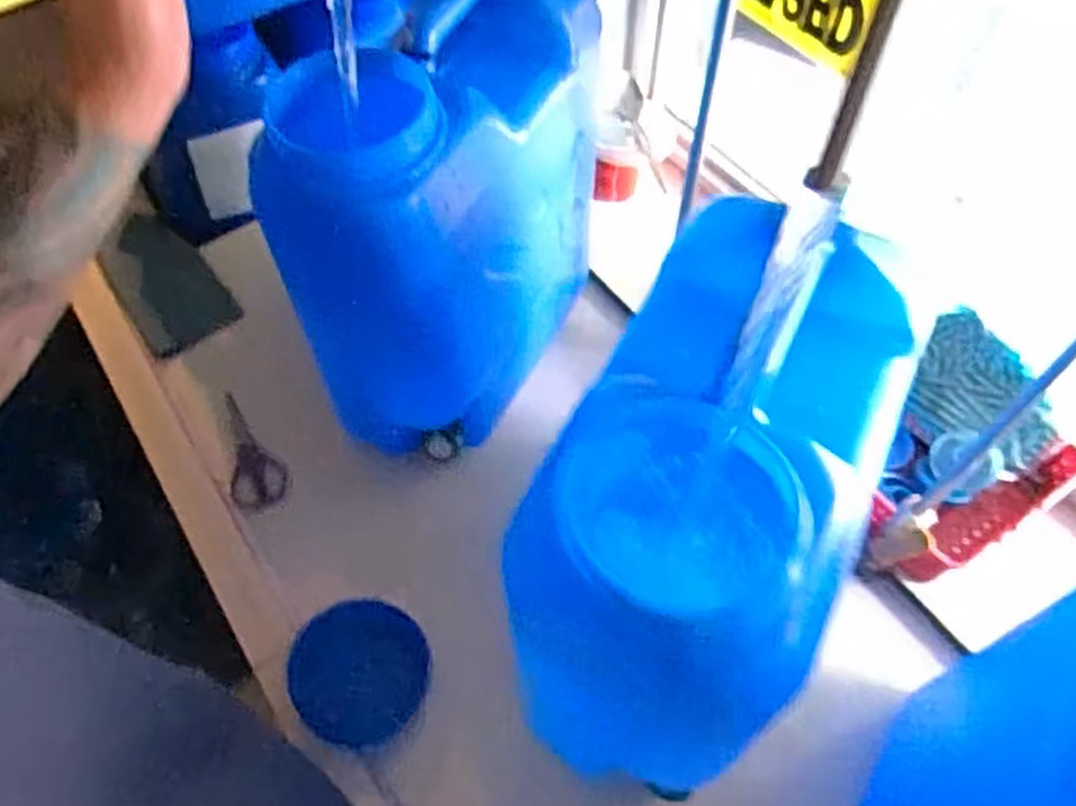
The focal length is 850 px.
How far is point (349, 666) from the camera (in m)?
0.737
